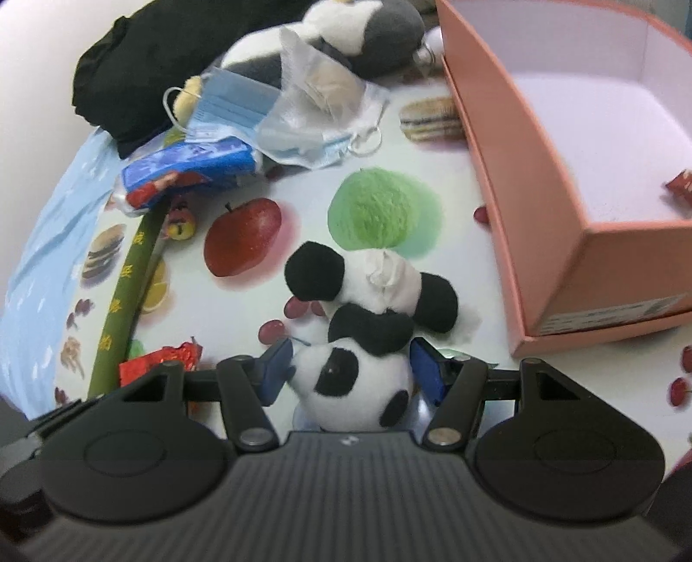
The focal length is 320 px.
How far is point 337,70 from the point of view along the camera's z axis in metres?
0.284

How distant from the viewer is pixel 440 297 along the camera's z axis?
156mm

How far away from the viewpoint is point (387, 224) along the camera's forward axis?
9.60 inches

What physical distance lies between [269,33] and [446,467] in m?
0.410

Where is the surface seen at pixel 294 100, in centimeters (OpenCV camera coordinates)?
(-5.9, -17.3, 29.5)

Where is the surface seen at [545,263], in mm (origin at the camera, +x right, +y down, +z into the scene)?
(76, -2, 110)

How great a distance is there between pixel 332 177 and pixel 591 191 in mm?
231

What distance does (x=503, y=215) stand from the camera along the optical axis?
0.576 feet

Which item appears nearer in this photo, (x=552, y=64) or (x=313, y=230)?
(x=313, y=230)

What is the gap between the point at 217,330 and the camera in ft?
0.766

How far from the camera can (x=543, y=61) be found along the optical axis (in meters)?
0.284

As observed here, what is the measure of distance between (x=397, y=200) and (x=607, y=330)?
182 millimetres

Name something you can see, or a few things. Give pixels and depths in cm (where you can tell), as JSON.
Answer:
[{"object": "small panda plush", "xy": [359, 311], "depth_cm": 13.4}, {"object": "pink open box", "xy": [541, 182], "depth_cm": 10.4}, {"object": "red packet", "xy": [681, 186]}]

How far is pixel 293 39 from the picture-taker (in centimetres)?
26.8

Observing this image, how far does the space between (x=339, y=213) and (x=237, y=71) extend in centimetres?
19.5

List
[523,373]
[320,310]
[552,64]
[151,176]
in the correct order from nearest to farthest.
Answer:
1. [523,373]
2. [320,310]
3. [151,176]
4. [552,64]

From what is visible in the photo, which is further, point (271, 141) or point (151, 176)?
point (271, 141)

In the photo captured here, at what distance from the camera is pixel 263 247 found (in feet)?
0.869
